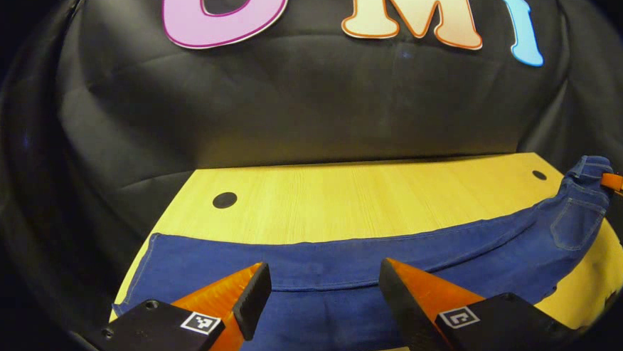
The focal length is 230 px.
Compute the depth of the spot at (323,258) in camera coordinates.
29.3 cm
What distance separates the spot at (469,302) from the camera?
7.2 cm
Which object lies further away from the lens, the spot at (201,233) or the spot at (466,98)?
the spot at (466,98)
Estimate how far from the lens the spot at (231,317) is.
7.9 cm
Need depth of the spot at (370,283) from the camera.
24.6 cm
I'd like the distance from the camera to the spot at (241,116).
44.8 cm
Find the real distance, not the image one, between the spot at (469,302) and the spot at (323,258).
23.6 cm
